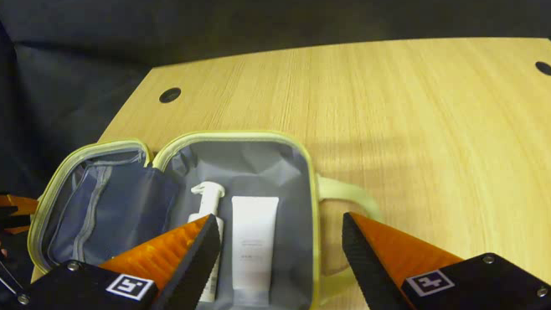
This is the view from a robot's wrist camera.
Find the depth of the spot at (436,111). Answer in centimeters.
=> 37.4 centimeters
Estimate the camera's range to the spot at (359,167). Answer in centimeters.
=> 35.3 centimeters
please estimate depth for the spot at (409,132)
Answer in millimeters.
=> 366 millimeters
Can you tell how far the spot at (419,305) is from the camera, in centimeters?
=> 6.5 centimeters
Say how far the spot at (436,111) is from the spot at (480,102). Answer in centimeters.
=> 9.2 centimeters
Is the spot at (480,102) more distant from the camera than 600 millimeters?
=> no
